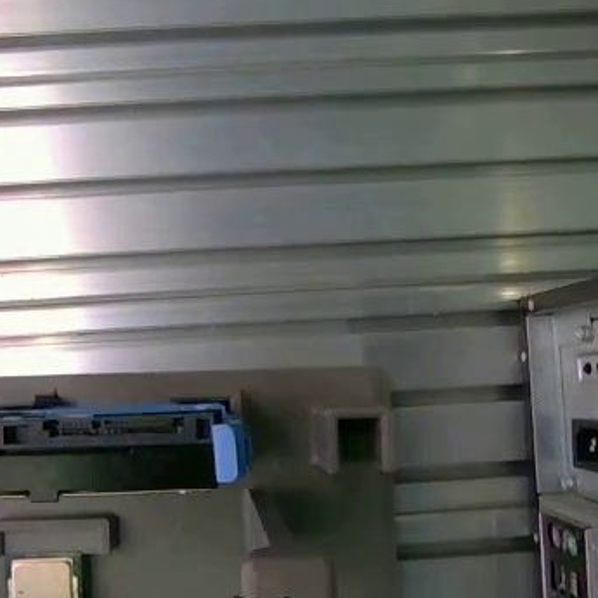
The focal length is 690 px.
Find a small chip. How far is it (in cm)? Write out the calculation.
Pixel: (39, 590)
Edge pixels: (7, 591), (82, 591)
Apparent span = 82 − 7 = 75 px
True span ≈ 3.6 cm
Depth = focal length × true span / apparent span = 690 × 3.6 / 75 = 33.1 cm
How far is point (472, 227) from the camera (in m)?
0.359
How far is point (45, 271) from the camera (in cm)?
35.6
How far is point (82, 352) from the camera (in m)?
0.354
